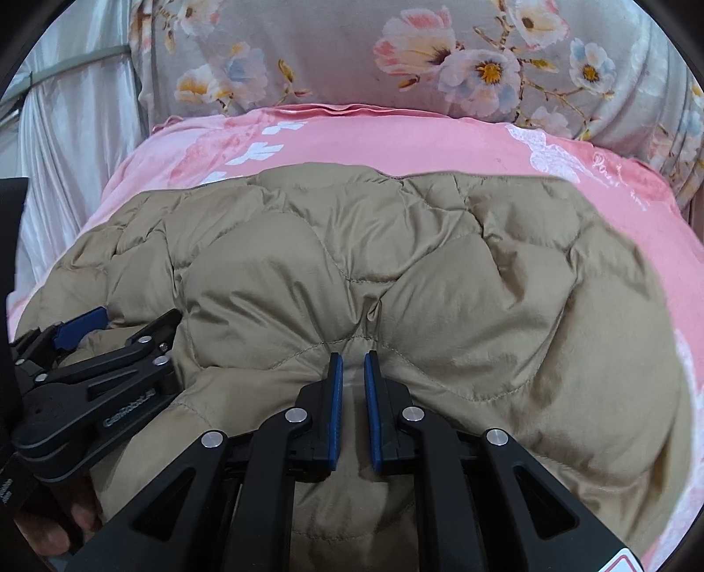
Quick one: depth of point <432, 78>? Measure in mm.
446
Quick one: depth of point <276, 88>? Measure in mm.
528
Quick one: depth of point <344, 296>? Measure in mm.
125
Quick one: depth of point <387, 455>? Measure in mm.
63
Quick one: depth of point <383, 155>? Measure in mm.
391
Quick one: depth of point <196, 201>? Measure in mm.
177
